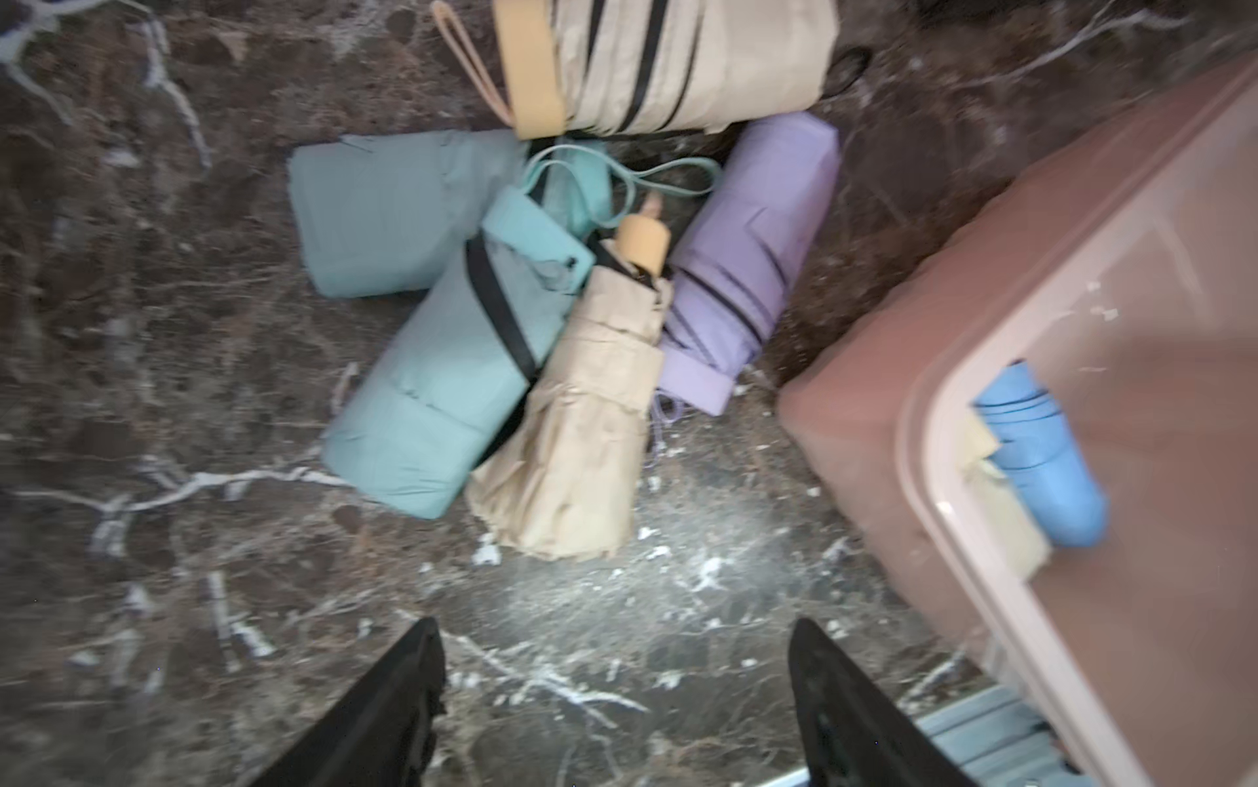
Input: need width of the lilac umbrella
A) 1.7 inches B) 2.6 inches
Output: B) 2.6 inches
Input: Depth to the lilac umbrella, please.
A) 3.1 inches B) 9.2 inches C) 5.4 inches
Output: B) 9.2 inches
